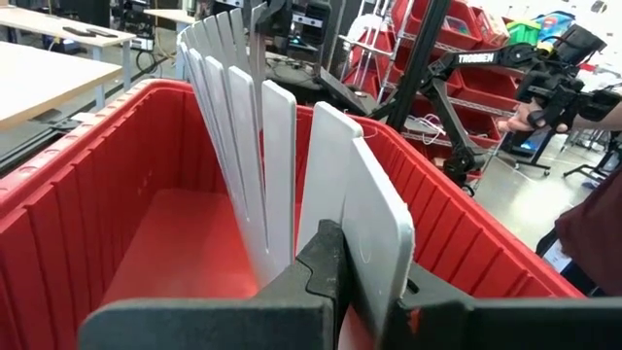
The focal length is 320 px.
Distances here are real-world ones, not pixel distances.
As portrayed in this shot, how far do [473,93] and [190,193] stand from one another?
2.359 metres

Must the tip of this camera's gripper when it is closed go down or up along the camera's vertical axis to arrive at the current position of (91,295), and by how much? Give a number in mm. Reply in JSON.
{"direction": "down", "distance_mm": 102}

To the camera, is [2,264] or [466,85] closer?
[2,264]

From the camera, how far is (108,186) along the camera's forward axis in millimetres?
339

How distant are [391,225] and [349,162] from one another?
0.105 ft

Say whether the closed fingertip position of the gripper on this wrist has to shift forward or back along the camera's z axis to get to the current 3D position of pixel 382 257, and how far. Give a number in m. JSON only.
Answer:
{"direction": "back", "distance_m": 0.041}

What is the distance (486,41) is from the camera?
7.059 ft

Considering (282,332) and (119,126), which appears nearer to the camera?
(282,332)

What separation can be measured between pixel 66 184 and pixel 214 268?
0.213m

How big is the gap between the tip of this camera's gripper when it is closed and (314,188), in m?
0.022

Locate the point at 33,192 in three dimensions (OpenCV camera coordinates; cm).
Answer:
(-20.2, 1.1, 22.5)

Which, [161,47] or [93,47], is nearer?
[93,47]

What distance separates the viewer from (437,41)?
2101 millimetres

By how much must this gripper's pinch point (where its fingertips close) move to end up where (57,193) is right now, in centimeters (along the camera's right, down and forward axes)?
(-21.2, -0.7, 13.6)

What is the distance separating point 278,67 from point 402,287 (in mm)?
1336

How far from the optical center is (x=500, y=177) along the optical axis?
12.183ft

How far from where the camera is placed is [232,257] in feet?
1.460

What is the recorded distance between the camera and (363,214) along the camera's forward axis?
3.17 inches

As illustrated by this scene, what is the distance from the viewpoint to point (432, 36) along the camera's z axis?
2.186ft

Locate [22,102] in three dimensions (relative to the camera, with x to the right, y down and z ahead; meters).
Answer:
(-0.641, -0.167, 0.686)

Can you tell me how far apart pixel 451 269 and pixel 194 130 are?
43.5cm

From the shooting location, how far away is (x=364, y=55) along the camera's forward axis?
2646mm

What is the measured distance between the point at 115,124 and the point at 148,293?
7.76 inches

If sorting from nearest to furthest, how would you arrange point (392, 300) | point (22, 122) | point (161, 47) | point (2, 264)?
point (392, 300), point (2, 264), point (22, 122), point (161, 47)

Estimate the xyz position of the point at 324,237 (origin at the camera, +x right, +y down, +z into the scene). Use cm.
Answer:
(0.3, 1.7, 8.9)

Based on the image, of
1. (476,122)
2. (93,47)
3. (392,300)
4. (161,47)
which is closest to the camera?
(392,300)

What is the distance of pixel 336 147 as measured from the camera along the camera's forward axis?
0.332 ft
